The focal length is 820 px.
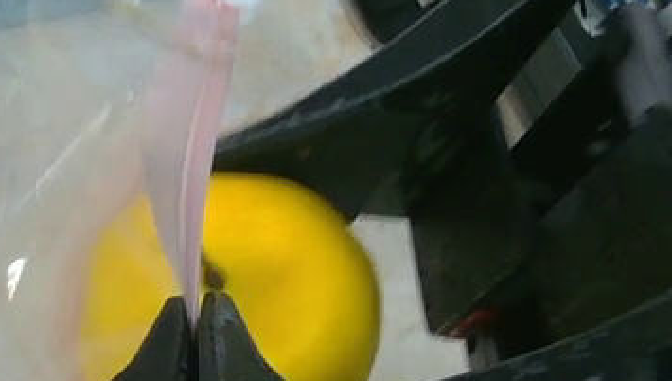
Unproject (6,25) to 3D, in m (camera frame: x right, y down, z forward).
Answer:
(-0.150, -0.076, 0.356)

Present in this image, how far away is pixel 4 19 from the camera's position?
1.158 ft

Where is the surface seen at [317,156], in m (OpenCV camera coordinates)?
(-0.006, -0.009, 0.218)

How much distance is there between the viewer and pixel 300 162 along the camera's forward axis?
0.218 meters

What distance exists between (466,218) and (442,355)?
17.5 centimetres

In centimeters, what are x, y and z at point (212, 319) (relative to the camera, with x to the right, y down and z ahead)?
(-1.9, 2.0, 12.6)

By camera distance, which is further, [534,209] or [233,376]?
[534,209]

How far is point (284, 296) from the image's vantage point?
0.187 metres

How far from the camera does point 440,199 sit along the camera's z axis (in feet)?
0.765

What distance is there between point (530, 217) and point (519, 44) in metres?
0.040

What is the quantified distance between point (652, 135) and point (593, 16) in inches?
10.33

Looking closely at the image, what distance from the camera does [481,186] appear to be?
215 millimetres

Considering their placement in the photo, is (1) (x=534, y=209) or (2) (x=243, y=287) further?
(1) (x=534, y=209)

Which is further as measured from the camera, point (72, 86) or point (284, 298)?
point (72, 86)

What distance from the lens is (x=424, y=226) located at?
0.239m

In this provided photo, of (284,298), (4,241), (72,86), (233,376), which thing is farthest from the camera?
(72,86)

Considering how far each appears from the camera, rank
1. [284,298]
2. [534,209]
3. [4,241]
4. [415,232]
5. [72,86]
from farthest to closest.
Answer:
[72,86] > [4,241] > [415,232] > [534,209] > [284,298]

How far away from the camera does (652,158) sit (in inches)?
6.43

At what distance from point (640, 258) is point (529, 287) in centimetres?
4.4

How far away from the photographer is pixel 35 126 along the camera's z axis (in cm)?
35.4

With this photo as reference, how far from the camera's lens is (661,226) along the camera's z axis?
0.523 feet

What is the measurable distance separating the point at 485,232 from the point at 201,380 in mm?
122

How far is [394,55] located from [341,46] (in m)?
0.219
